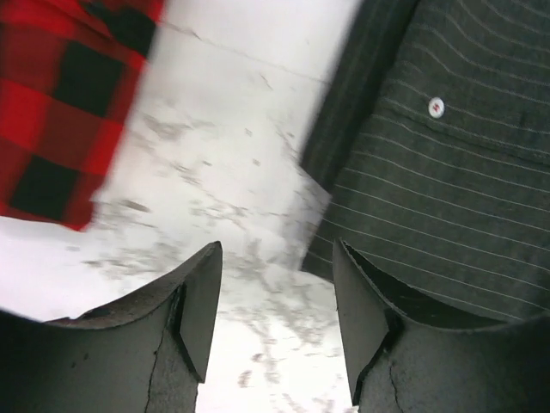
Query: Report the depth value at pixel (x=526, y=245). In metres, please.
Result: 0.21
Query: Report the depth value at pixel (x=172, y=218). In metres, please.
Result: 0.26
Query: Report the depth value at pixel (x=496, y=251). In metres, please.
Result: 0.21
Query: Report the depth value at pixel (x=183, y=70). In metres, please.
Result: 0.25
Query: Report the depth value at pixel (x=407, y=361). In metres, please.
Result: 0.06
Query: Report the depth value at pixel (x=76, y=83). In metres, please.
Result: 0.22
